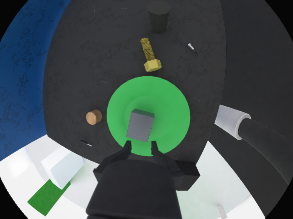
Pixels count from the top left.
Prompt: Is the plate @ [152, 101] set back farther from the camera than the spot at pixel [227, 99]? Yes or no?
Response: no

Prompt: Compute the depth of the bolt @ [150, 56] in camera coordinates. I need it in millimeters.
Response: The camera is 192 mm from the bolt @ [150, 56].

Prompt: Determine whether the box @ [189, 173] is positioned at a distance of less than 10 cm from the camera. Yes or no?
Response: no

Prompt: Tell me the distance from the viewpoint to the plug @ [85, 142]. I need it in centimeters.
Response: Maybe 27.5 cm.

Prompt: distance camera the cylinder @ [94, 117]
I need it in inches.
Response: 8.9 in, roughly.

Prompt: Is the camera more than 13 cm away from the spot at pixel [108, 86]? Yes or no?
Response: yes

